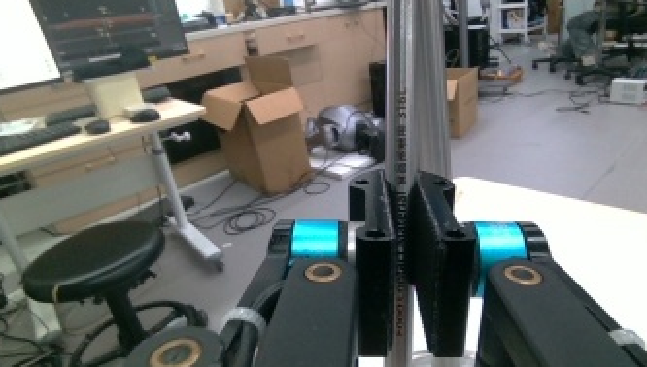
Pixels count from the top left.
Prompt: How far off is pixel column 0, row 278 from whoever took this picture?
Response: 69.8 inches

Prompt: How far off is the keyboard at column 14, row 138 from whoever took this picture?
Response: 53.3 inches

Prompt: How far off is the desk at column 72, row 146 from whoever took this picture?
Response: 48.8 inches

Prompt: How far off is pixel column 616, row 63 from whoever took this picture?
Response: 142.3 inches

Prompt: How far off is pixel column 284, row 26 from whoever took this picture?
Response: 105.3 inches

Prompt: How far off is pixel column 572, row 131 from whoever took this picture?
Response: 97.8 inches

